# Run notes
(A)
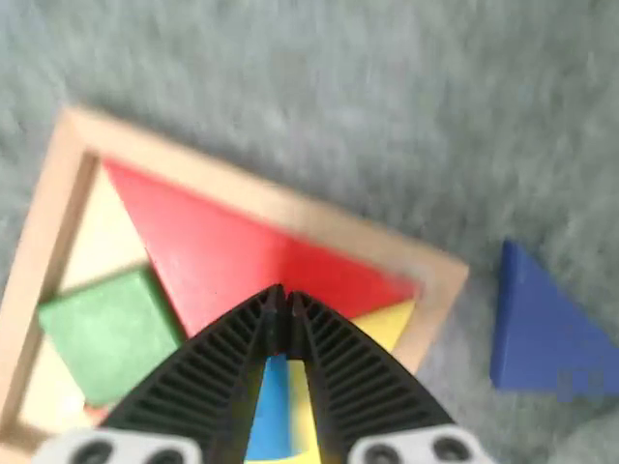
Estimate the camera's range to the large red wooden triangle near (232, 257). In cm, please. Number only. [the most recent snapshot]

12.4

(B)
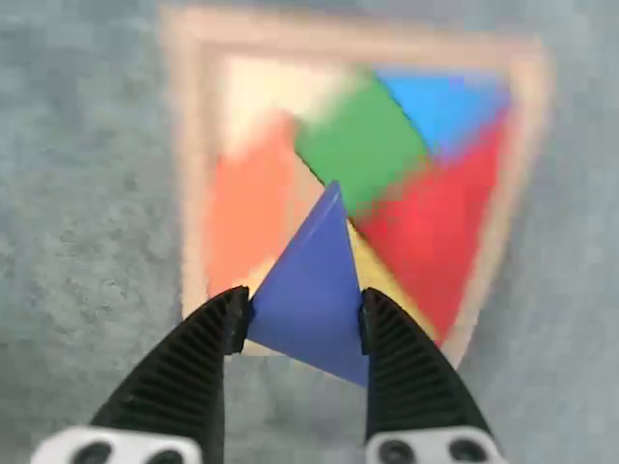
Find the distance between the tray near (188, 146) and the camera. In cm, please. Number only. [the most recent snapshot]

14.5

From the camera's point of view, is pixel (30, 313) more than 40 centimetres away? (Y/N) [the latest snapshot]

N

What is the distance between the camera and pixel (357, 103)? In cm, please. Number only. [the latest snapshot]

14.2

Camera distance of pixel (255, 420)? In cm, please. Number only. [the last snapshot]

20.6

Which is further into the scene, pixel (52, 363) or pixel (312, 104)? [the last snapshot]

pixel (52, 363)

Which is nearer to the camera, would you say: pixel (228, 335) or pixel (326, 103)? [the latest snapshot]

pixel (228, 335)

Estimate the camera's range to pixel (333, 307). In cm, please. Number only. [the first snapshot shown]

12.6

